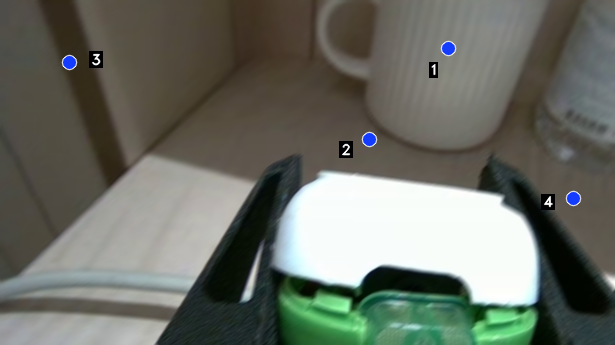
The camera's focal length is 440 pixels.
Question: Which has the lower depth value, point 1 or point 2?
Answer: point 1

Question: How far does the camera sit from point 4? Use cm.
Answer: 23.3 cm

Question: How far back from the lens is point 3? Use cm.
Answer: 20.6 cm

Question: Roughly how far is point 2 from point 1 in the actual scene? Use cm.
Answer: 7.2 cm

